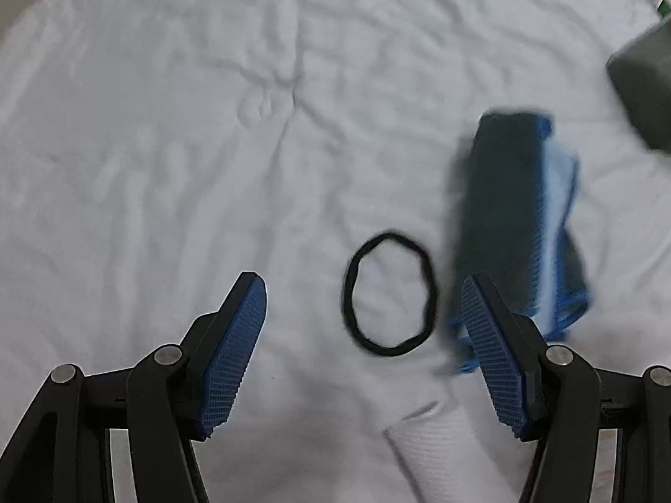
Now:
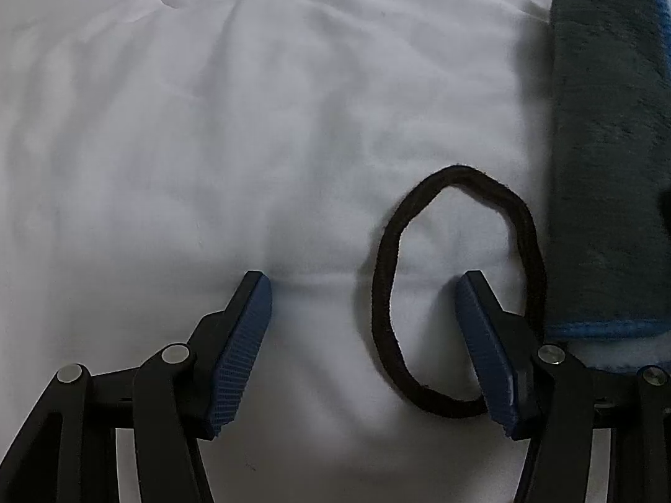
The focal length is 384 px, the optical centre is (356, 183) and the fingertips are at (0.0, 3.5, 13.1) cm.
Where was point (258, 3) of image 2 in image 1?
[295, 131]
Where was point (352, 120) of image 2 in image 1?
[340, 202]
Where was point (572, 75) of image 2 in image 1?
[474, 186]
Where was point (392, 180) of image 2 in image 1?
[357, 235]
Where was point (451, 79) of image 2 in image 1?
[396, 183]
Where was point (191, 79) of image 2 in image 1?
[259, 175]
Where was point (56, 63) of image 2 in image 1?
[174, 154]
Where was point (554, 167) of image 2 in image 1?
[456, 236]
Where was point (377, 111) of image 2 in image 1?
[354, 199]
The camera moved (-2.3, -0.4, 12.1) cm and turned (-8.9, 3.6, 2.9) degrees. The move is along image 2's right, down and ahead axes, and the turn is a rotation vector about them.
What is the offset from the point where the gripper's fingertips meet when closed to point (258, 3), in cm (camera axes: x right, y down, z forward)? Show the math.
In image 1: (295, 131)
Lens distortion: too large to triangulate
Depth ≈ 13.2 cm
Right of the camera ≈ -3.8 cm
Down from the camera ≈ -6.9 cm
From the fingertips = (right, down, depth) − fingertips = (-3.8, -6.9, 13.2) − (0.0, 3.5, 13.1) = (-3.8, -10.4, 0.1) cm
Would closing now pinch that exact spot? no
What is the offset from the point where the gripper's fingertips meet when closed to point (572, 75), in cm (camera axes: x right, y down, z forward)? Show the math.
In image 1: (474, 186)
Lens distortion: too large to triangulate
Depth ≈ 11.1 cm
Right of the camera ≈ 7.3 cm
Down from the camera ≈ -3.6 cm
From the fingertips = (right, down, depth) − fingertips = (7.3, -3.6, 11.1) − (0.0, 3.5, 13.1) = (7.3, -7.1, -2.0) cm
Would closing now pinch that exact spot? no
